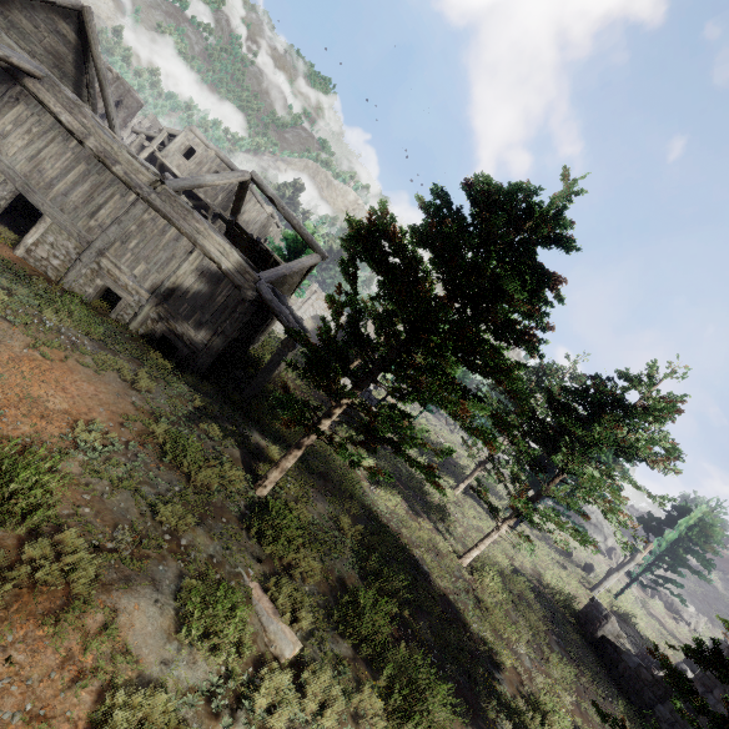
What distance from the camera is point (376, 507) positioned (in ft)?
49.2

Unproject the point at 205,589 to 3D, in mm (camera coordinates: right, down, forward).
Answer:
(-2530, 3599, 6303)

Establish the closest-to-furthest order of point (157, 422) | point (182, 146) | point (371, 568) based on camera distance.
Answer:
point (157, 422), point (371, 568), point (182, 146)

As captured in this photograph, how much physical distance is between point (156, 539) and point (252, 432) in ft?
20.0

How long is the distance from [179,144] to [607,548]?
58.7 metres

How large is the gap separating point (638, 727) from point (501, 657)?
8.00m

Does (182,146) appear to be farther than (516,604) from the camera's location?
Yes

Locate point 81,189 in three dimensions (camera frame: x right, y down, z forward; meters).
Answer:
(-9.31, -5.76, 13.62)

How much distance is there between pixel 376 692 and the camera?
722 centimetres

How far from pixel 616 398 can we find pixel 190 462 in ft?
49.8

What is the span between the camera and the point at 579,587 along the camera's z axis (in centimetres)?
2358

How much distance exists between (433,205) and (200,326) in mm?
8844

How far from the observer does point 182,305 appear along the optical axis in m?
14.1

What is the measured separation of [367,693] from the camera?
689cm

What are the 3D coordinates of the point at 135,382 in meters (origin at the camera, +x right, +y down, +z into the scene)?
(-5.92, 0.48, 10.47)

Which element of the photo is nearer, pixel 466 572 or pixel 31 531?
pixel 31 531

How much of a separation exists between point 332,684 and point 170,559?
11.7 ft

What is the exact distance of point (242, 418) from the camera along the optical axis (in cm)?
1327

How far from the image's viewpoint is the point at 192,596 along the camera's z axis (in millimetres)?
6045

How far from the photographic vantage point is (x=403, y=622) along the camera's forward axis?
32.3ft

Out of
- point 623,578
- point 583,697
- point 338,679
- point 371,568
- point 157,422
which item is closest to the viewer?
point 338,679

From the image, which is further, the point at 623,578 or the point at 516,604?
the point at 623,578

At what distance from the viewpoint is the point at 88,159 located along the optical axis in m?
13.6
